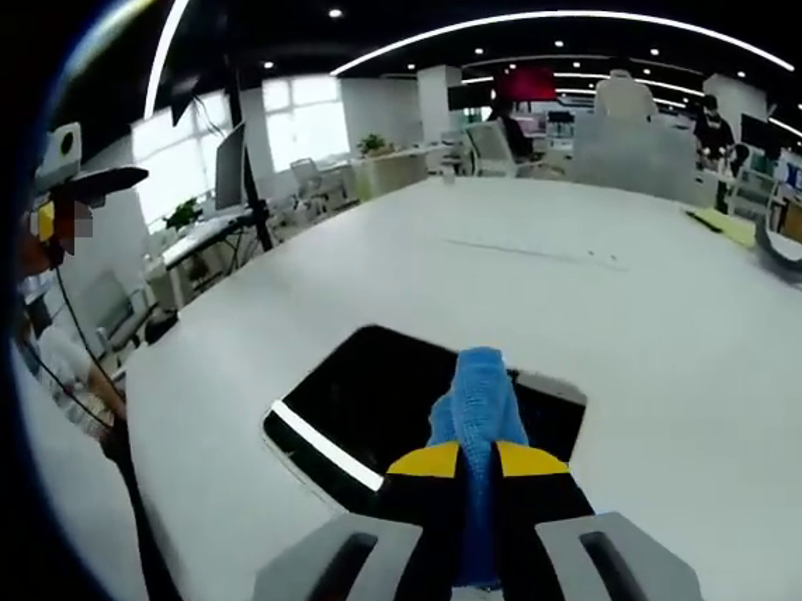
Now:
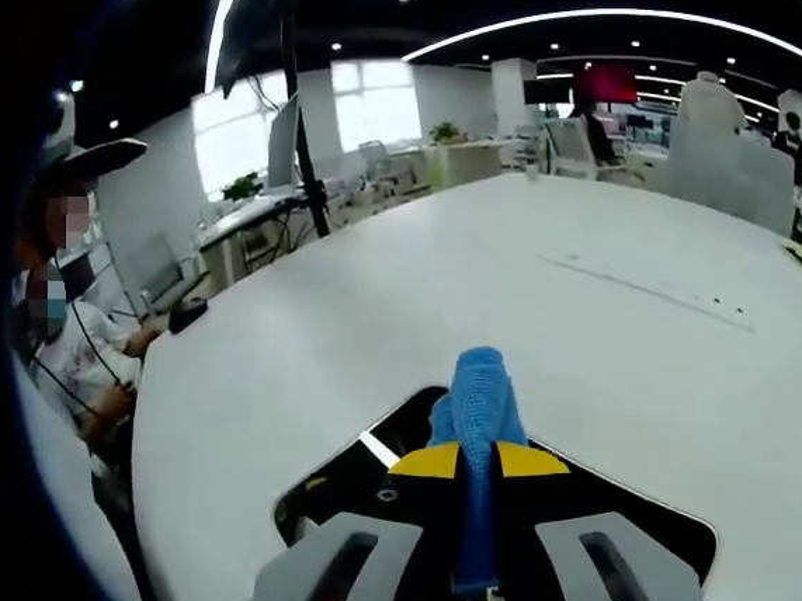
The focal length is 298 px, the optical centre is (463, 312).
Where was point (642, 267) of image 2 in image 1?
[530, 238]
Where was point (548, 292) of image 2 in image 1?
[450, 263]
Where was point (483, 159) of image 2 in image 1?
[410, 167]
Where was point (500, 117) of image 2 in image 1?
[425, 124]
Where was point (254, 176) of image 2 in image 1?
[194, 202]
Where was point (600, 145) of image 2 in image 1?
[519, 144]
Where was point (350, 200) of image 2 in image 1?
[284, 220]
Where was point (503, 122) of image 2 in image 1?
[428, 130]
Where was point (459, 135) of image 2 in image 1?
[386, 146]
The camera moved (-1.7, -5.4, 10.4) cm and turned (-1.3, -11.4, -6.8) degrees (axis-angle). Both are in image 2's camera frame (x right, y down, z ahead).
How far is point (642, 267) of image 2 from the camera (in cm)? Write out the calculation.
In image 1: (530, 238)
Lens distortion: too large to triangulate
Depth ≈ 33.6 cm
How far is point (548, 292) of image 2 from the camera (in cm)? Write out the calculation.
In image 1: (450, 263)
Lens distortion: small
With the camera's turn undone = (450, 263) rotated by (1.3, 11.4, 6.8) degrees = (516, 258)
Disparity in y = 258 − 292 = -34 px
Pixels from centre = 258 − 312 = -54 px
Depth = (focal length × move down − pixels from centre × move ahead) / disparity = (298 × (-5.4) − (-54) × 10.4) / (-34) = (-1609.2 − (-561.6)) / (-34) = -1047.6 / (-34) = 30.8 cm
